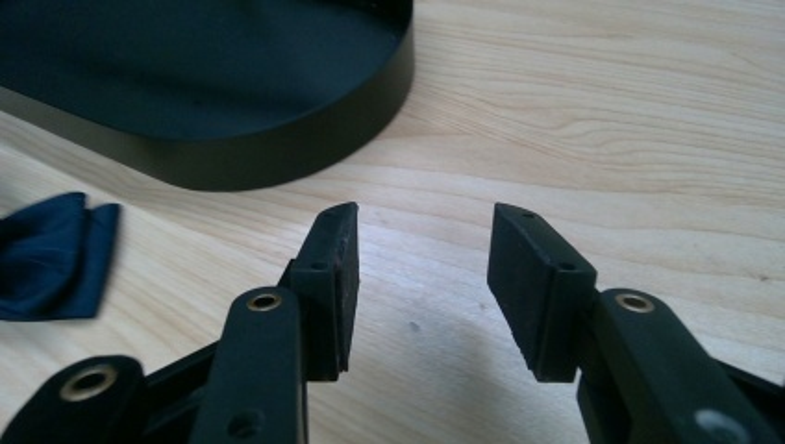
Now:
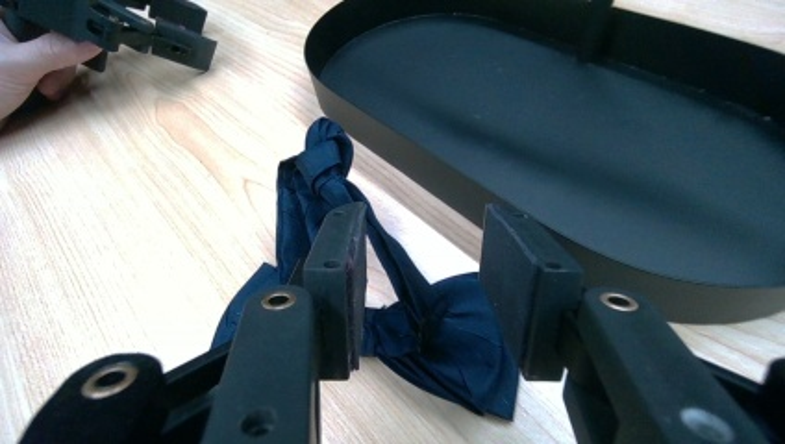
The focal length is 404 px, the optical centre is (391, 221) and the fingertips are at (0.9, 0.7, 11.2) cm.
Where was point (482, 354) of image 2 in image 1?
[53, 264]
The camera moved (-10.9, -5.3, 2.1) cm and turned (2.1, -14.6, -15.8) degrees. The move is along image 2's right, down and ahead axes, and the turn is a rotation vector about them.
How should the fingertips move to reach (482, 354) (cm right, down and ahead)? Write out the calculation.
Match in image 1: (53, 264)
Lens distortion: small
Corrected for the turn = (53, 264) rotated by (-2.1, 14.6, 15.8) degrees = (198, 204)
Disparity in x = 198 − 482 = -284 px
Pixels from centre = 198 − 391 = -193 px
Depth = (focal length × move right − pixels from centre × move ahead) ÷ disparity = (404 × (-10.9) − (-193) × 2.1) ÷ (-284) = (-4403.6 − (-405.3)) ÷ (-284) = -3998.3 ÷ (-284) = 14.1 cm
Right of the camera = (x − centre x) × depth ÷ focal length = (482 − 391) × 14.1 ÷ 404 = 3.2 cm
Down from the camera = (y − centre y) × depth ÷ focal length = (354 − 221) × 14.1 ÷ 404 = 4.6 cm
Offset = (right, down, depth) − fingertips = (3.2, 4.6, 14.1) − (0.9, 0.7, 11.2) = (2.3, 3.9, 2.9) cm
Is that point where the fingertips would close? no
